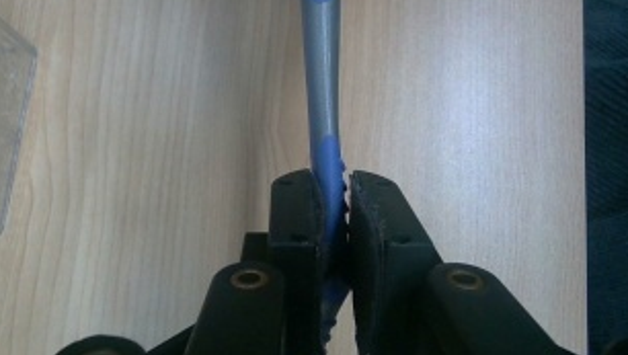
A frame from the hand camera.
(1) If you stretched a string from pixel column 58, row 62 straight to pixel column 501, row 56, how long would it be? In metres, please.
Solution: 0.217
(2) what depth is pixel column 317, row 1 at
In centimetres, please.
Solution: 8.4
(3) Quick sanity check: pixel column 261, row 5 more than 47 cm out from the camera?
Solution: no
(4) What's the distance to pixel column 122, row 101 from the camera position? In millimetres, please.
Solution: 216
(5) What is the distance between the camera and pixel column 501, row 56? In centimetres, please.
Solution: 21.3
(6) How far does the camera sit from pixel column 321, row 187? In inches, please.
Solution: 3.6
